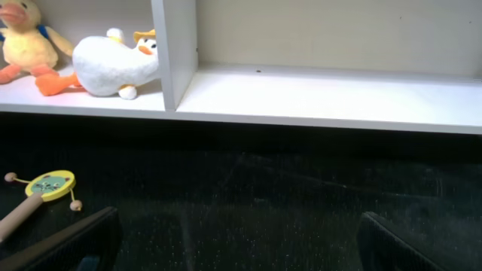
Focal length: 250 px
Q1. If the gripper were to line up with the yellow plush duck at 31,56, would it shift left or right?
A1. Left.

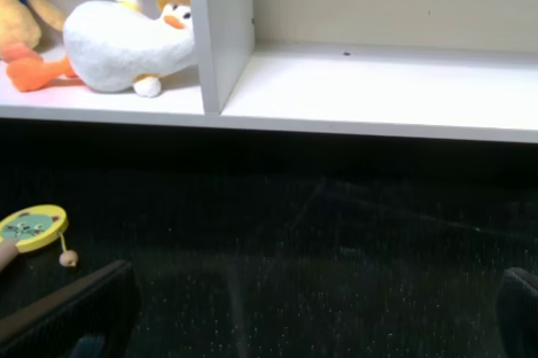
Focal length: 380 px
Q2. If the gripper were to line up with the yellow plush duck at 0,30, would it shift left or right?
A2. Left.

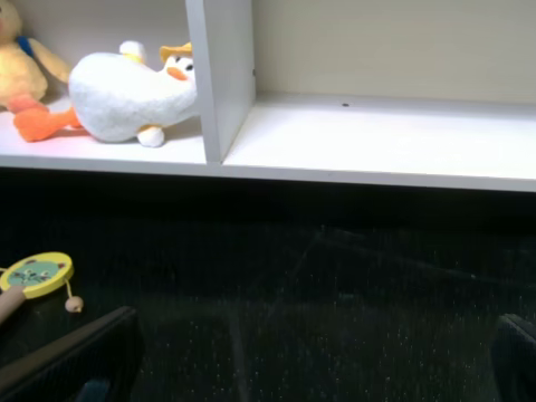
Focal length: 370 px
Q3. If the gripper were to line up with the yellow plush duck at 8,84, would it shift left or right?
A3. Left.

